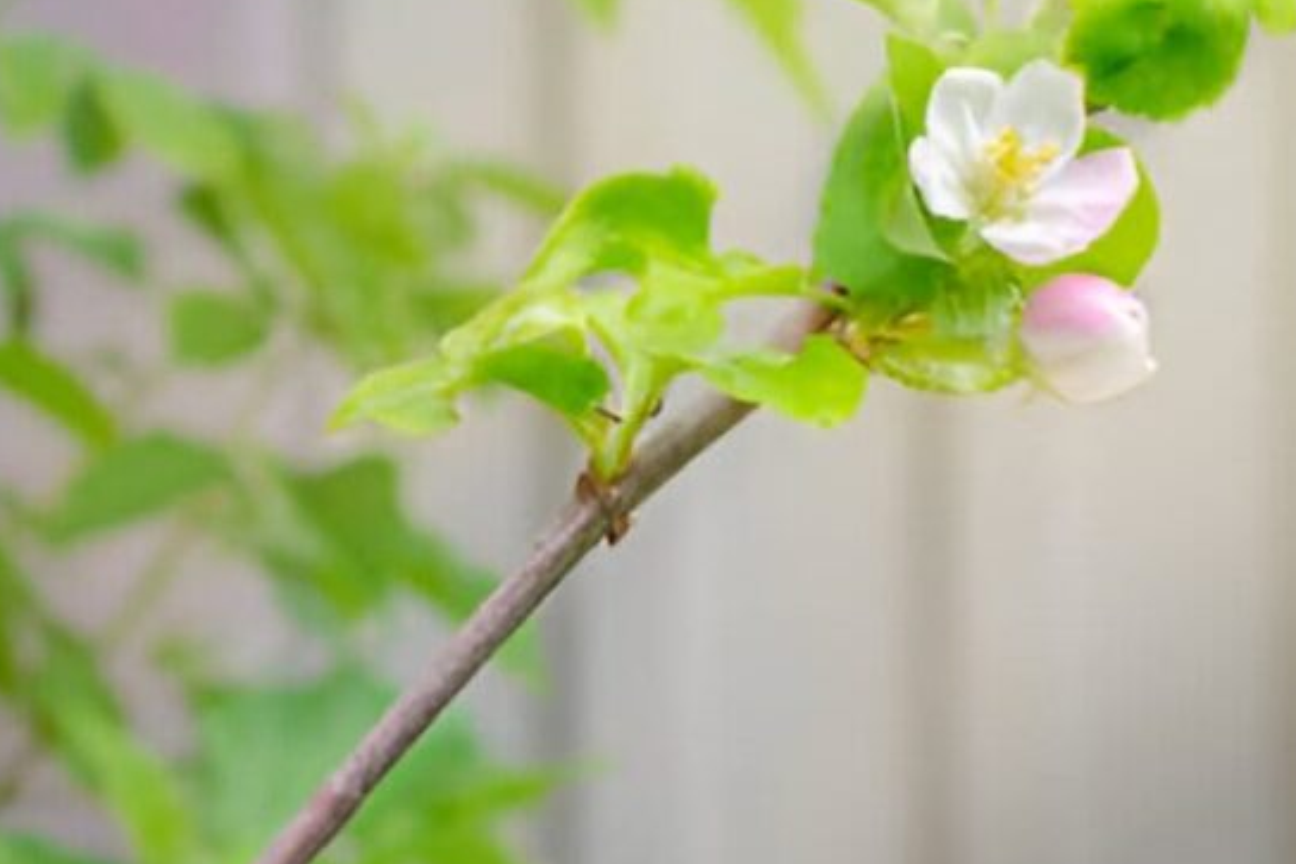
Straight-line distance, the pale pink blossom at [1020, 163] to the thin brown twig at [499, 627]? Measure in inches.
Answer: 3.7 inches.
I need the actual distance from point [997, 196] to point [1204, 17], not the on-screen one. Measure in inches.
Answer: 1.5 inches.
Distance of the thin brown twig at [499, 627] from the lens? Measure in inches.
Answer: 21.4 inches.
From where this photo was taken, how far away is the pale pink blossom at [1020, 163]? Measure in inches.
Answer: 21.3 inches.
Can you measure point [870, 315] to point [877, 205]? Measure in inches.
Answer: 0.6 inches.
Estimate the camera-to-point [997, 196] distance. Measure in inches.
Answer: 21.2 inches.
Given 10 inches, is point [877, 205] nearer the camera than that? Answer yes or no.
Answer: No.
